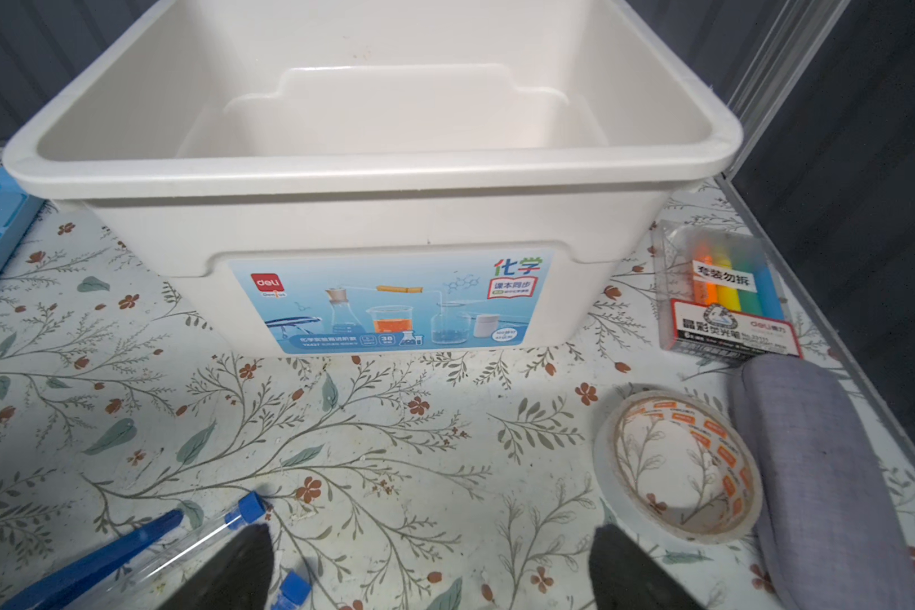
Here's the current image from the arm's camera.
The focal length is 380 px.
Which way does the grey case at (x=838, y=562) travel if it's shoved outward, away from the photo's middle, right or left?
(1) right (2) left
1
Would the horizontal pixel coordinate of the centre be smaller than that of the grey case at (x=838, y=562)?
(1) yes (2) no
1
